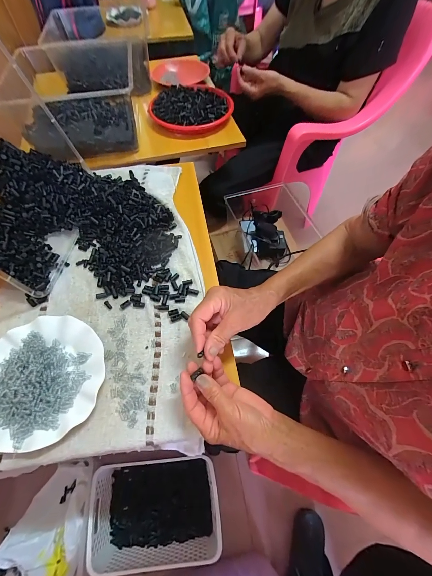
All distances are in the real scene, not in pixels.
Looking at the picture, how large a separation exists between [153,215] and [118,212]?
7.1 cm

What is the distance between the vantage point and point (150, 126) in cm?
68.4

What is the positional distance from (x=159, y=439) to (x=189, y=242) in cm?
34.2

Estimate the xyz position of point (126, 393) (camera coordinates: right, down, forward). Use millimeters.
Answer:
(-133, 156, 357)

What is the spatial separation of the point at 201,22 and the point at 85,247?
61.90 inches

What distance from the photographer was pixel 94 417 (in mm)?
343

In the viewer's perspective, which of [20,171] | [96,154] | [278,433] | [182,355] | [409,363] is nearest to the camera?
[409,363]

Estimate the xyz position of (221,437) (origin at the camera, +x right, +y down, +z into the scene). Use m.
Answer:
(0.006, 0.180, 0.294)

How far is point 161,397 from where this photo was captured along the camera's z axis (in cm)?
35.9

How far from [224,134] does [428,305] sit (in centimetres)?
65.1

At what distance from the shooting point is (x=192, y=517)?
24.55 inches

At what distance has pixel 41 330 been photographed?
0.384 metres

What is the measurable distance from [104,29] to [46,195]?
100.7cm

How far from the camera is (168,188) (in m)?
0.575

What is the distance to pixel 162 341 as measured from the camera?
1.302 feet

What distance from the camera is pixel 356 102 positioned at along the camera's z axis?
2.419ft

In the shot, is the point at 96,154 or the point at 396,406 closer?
the point at 396,406

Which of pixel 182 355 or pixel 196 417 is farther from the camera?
pixel 182 355

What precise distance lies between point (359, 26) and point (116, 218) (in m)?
0.778

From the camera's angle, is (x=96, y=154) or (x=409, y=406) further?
(x=96, y=154)

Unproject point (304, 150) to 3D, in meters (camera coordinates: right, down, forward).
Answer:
(0.273, -0.428, 0.788)

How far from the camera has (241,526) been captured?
0.639 metres

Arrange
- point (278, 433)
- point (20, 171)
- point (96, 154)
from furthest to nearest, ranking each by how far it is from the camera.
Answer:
point (96, 154), point (20, 171), point (278, 433)
